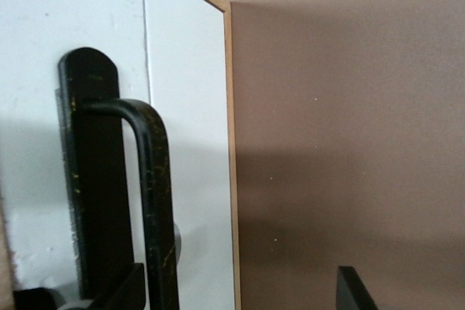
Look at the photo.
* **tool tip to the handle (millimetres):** 95
